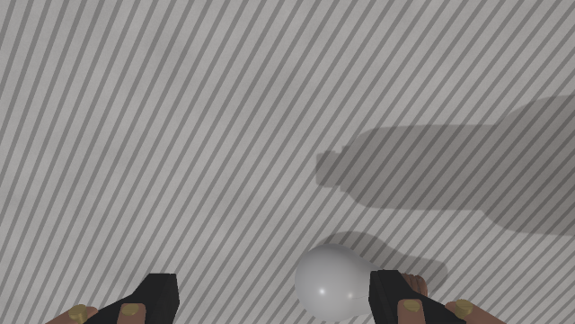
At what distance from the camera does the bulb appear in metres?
0.214 m
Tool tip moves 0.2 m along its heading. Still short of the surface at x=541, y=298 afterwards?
No
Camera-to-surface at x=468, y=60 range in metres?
0.213 m
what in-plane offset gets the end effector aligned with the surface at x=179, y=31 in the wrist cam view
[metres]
0.053 m left; 0.080 m up
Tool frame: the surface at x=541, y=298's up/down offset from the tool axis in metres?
0.091 m down
